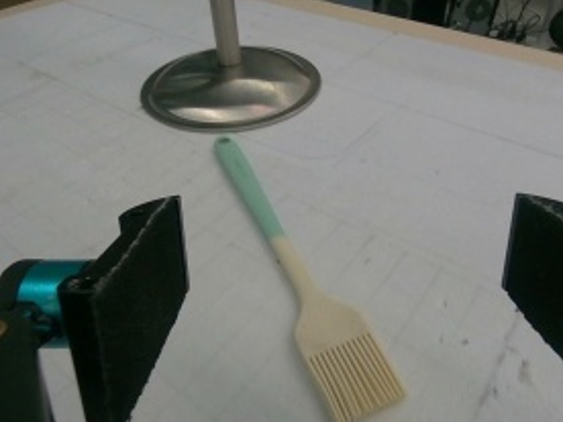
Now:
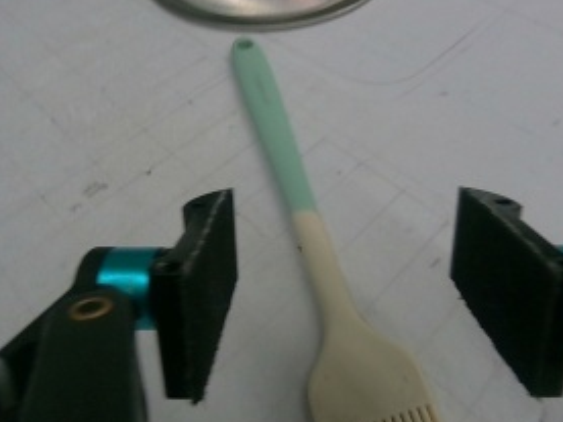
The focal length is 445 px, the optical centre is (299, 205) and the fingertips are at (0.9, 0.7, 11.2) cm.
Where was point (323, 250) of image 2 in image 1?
[293, 259]
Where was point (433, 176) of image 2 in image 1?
[362, 211]
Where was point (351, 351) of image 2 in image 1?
[320, 312]
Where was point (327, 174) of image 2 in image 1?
[291, 216]
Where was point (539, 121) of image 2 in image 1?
[428, 172]
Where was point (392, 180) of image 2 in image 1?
[334, 216]
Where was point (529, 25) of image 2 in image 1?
[415, 114]
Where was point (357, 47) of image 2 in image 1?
[303, 137]
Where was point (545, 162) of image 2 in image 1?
[434, 196]
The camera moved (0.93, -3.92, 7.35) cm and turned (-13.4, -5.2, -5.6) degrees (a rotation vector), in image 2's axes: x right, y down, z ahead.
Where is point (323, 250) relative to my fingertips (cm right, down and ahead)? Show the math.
Match in image 1: (293, 259)
Lens distortion: small
Corrected for the turn = (293, 259) rotated by (13.4, 5.2, 5.6) degrees = (333, 156)
Parallax in y = 156 - 250 = -94 px
Pixels from centre = 156 - 205 = -49 px
Depth = (focal length × move down - pixels from centre × move ahead) / parallax = (445 × (-3.92) - (-49) × 7.35) / (-94) = (-1744.4 - (-360.15)) / (-94) = -1384.25 / (-94) = 14.7 cm
Right of the camera = (x - centre x) × depth / focal length = (323 - 299) × 14.7 / 445 = 0.8 cm
Down from the camera = (y - centre y) × depth / focal length = (250 - 205) × 14.7 / 445 = 1.5 cm
From the fingertips = (right, down, depth) - fingertips = (0.8, 1.5, 14.7) - (0.9, 0.7, 11.2) = (-0.1, 0.8, 3.5) cm
Would the fingertips close on that exact spot? no
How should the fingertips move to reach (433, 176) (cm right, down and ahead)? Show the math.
Match in image 1: (362, 211)
Lens distortion: small
Corrected for the turn = (362, 211) rotated by (13.4, 5.2, 5.6) degrees = (410, 113)
Parallax in y = 113 - 176 = -63 px
Pixels from centre = 113 - 205 = -92 px
Depth = (focal length × move down - pixels from centre × move ahead) / parallax = (445 × (-3.92) - (-92) × 7.35) / (-63) = (-1744.4 - (-676.2)) / (-63) = -1068.2 / (-63) = 17.0 cm
Right of the camera = (x - centre x) × depth / focal length = (433 - 299) × 17.0 / 445 = 5.1 cm
Down from the camera = (y - centre y) × depth / focal length = (176 - 205) × 17.0 / 445 = -1.1 cm
From the fingertips = (right, down, depth) - fingertips = (5.1, -1.1, 17.0) - (0.9, 0.7, 11.2) = (4.2, -1.8, 5.8) cm
Would the fingertips close on that exact spot? no
